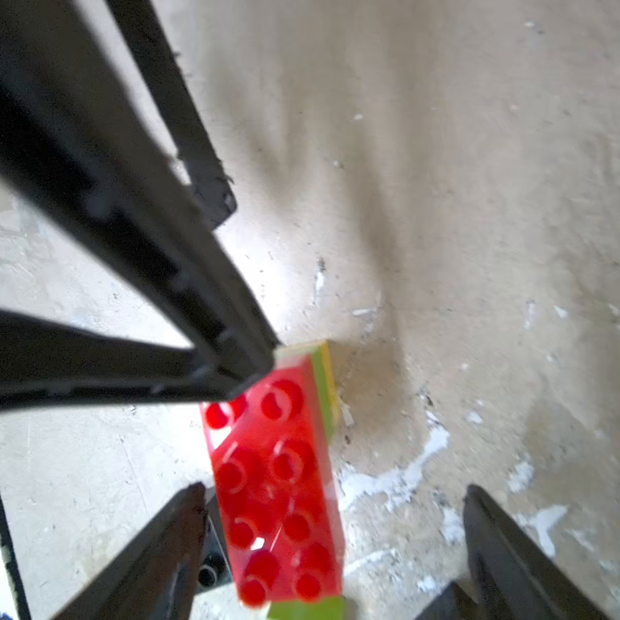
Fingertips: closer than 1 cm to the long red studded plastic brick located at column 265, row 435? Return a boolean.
false
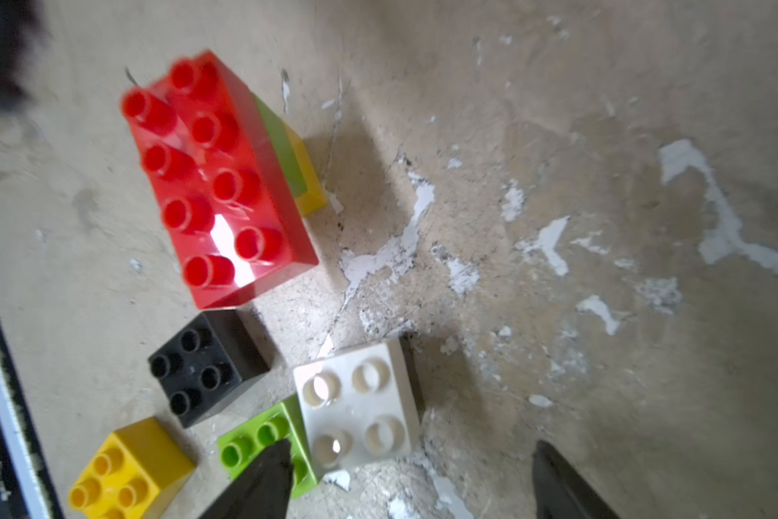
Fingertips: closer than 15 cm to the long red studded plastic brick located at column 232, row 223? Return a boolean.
true
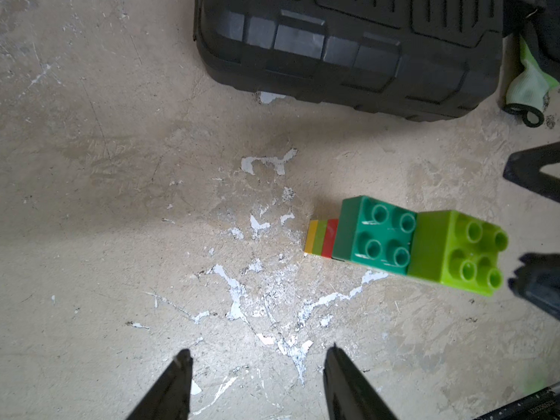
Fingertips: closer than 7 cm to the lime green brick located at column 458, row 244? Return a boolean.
false
